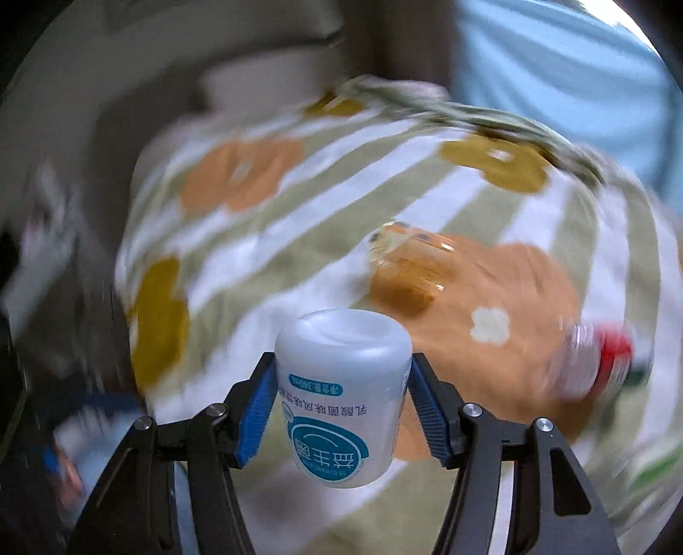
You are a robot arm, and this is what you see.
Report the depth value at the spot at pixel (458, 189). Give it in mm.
Around 366 mm
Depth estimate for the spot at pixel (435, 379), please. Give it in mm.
Around 94 mm
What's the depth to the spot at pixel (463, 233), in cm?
Around 30.5 cm
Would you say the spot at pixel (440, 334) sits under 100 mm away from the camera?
No
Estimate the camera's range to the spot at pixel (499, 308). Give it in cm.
Around 22.9 cm
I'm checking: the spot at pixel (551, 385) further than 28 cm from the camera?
No
